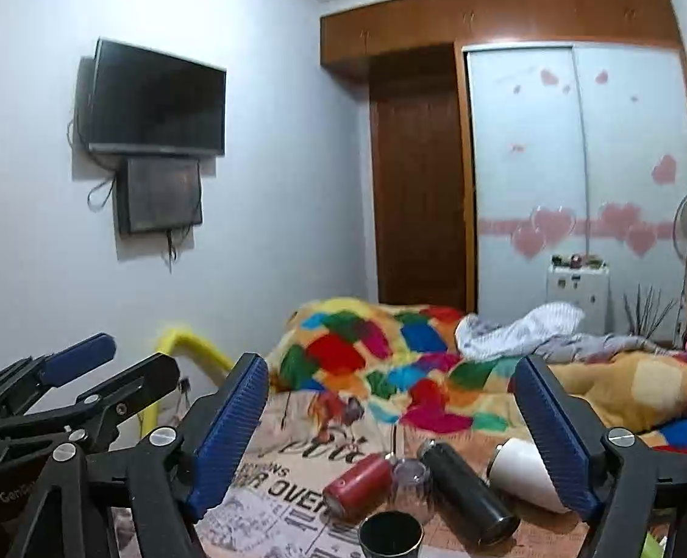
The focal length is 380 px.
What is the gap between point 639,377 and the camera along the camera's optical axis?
619mm

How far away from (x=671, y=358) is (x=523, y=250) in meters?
1.569

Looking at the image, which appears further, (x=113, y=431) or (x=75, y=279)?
(x=75, y=279)

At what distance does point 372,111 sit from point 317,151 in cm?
84.4

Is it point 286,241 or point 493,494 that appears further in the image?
point 286,241

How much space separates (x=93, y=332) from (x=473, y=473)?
132.7cm

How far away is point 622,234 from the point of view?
1.771 m

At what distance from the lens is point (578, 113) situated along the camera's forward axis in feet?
5.780

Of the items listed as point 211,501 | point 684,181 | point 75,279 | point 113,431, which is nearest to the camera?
point 211,501

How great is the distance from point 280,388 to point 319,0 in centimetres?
261.8

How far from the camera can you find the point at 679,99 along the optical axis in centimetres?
138.4

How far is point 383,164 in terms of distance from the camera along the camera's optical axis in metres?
3.068

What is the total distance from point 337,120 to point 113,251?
2.044m

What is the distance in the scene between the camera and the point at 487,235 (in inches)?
87.06

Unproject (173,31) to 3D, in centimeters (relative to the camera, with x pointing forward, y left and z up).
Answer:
(131.9, 81.6, 110.2)

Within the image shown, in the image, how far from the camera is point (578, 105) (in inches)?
68.90

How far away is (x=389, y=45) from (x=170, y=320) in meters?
2.155

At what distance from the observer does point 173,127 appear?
1372 millimetres

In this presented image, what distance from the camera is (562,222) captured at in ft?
6.423

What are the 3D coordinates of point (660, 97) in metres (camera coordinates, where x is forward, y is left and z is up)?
(1.452, -1.865, 1.090)

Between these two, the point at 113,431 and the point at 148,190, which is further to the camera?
the point at 148,190

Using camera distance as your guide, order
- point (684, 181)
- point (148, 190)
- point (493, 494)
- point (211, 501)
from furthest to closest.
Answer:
point (684, 181), point (148, 190), point (493, 494), point (211, 501)

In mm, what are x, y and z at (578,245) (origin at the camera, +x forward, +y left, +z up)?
(1928, -1394, 194)
